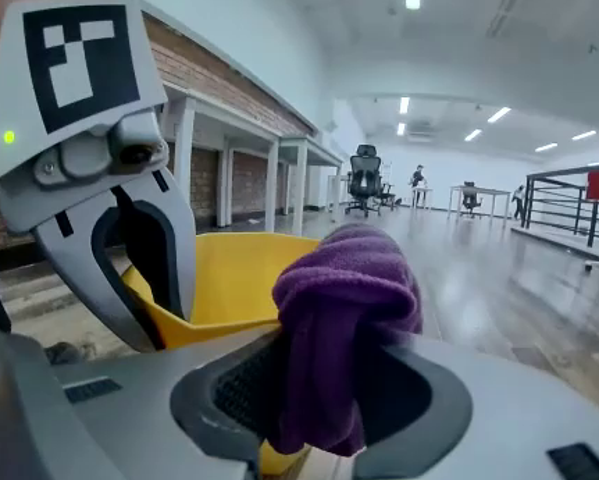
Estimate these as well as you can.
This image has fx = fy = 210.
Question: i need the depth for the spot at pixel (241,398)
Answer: 7.3 cm.

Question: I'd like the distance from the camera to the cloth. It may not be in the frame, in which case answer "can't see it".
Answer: 9.3 cm.

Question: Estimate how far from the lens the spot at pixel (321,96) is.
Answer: 312.0 cm.

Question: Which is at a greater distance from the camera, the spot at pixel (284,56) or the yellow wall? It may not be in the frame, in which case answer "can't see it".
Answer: can't see it

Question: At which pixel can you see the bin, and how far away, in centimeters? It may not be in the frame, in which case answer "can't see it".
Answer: (230,274), 31.2 cm

